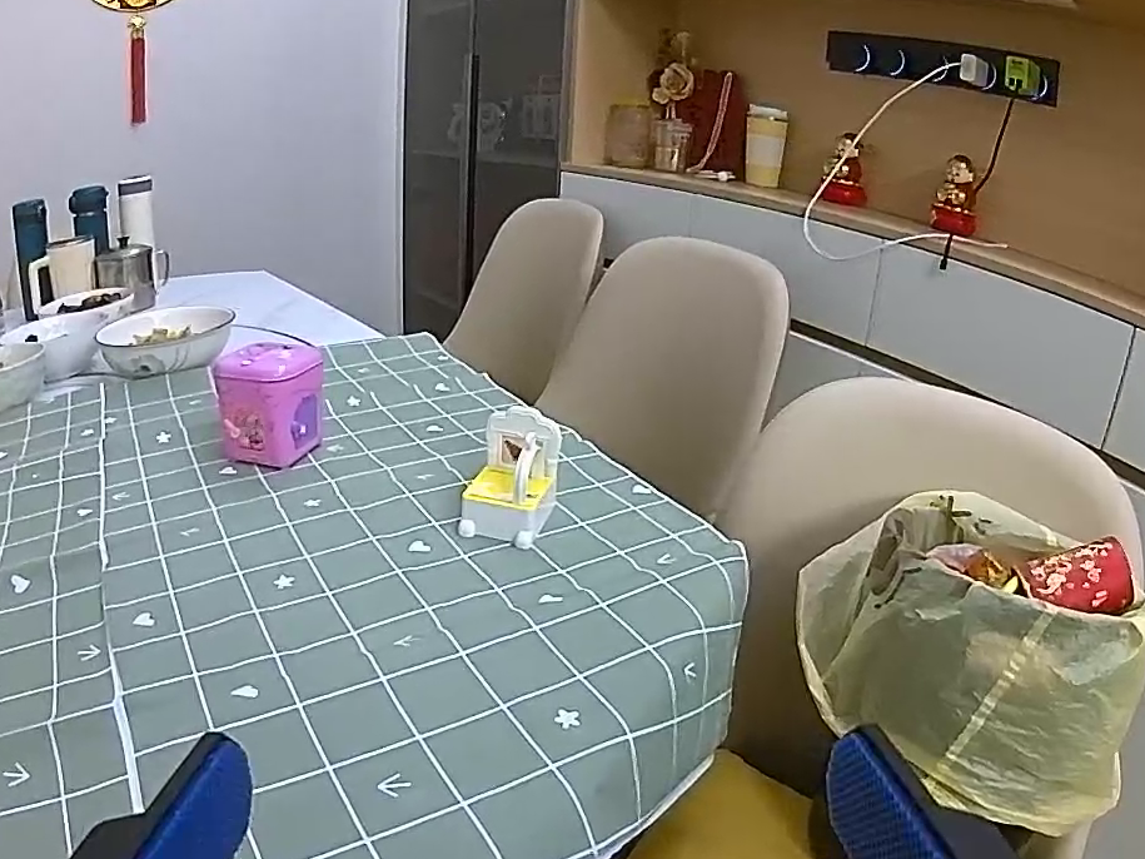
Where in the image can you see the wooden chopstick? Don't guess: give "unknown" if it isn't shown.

unknown

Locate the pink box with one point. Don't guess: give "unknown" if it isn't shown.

<269, 403>

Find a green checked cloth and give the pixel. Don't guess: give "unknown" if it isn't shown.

<106, 641>

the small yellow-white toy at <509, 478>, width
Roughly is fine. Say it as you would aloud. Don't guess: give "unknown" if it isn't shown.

Six centimetres

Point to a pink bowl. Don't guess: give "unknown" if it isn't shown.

unknown

